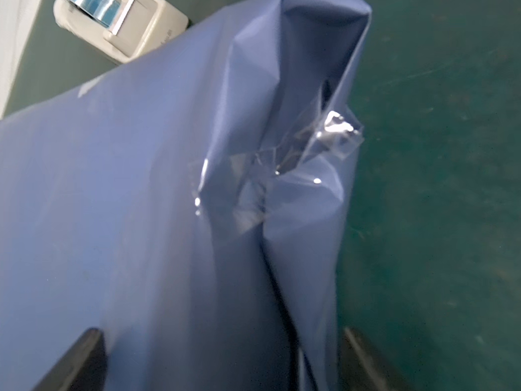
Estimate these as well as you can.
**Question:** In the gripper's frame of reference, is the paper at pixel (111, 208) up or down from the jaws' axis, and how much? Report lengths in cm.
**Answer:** You'd move 2.4 centimetres up.

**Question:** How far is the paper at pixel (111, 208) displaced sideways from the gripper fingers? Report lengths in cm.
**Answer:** 3.5 centimetres to the left, roughly.

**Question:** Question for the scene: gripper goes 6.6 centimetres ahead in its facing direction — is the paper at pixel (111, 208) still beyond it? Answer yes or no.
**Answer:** No.

